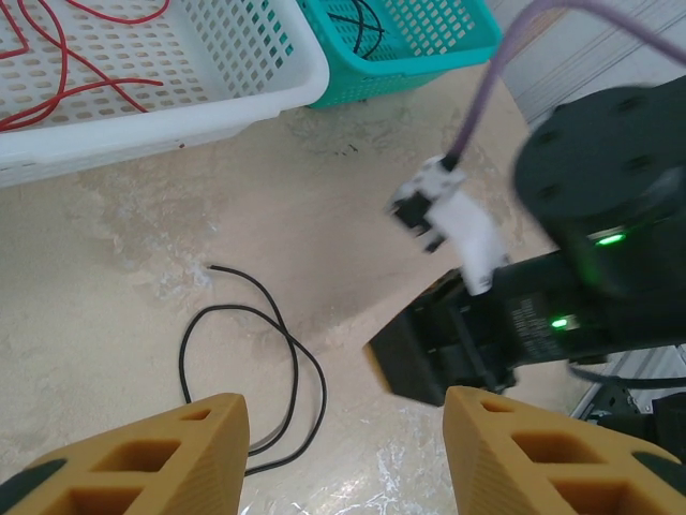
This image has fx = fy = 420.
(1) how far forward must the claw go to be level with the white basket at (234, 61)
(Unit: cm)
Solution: Estimated 31.9 centimeters.
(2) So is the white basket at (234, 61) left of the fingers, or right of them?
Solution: Left, that's it.
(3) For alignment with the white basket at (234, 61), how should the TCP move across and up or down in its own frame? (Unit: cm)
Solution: It's 9.2 centimeters to the left and 6.4 centimeters up in the gripper's frame.
